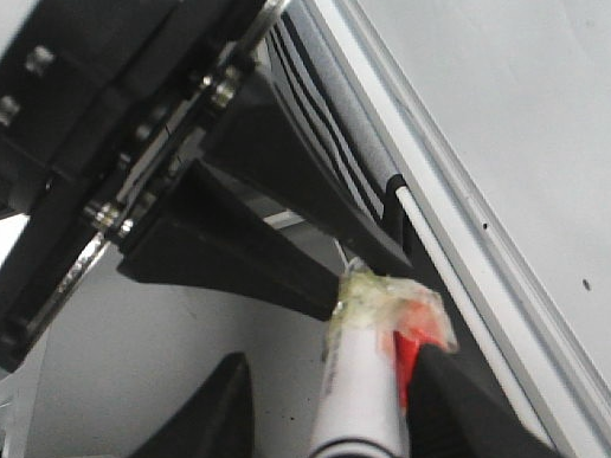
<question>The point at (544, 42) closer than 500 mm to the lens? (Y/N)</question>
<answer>Y</answer>
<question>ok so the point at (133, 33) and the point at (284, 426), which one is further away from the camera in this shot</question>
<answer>point at (284, 426)</answer>
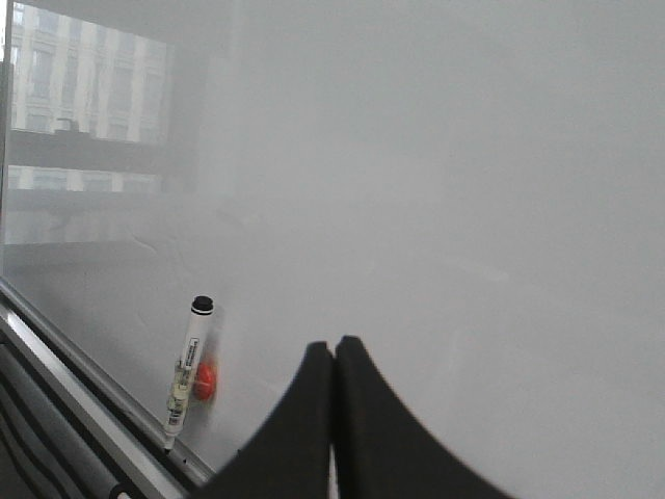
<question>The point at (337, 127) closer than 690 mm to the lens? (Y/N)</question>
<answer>Y</answer>
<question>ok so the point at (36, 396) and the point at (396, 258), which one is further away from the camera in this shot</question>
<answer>point at (36, 396)</answer>
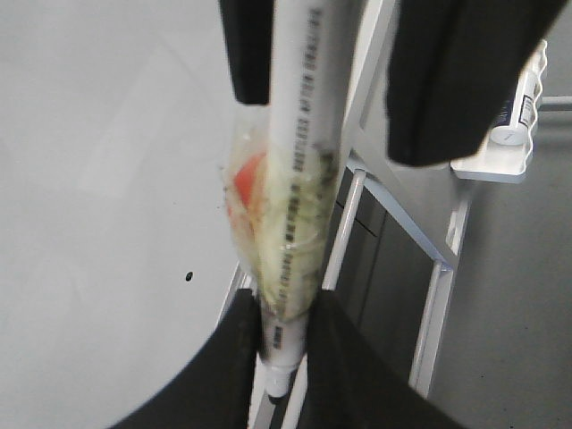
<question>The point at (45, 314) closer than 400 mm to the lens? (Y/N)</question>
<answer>Y</answer>
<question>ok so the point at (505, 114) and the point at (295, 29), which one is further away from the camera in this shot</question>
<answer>point at (505, 114)</answer>
